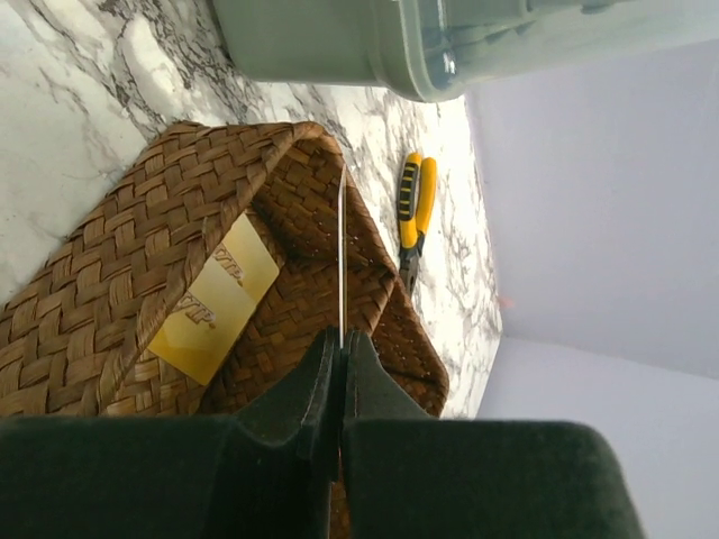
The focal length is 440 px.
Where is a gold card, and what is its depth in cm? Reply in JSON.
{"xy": [206, 322], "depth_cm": 22.7}
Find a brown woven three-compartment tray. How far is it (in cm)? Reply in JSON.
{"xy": [79, 330], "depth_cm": 13.0}
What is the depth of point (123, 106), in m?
0.180
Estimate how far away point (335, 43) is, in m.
0.175
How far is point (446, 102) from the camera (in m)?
0.467
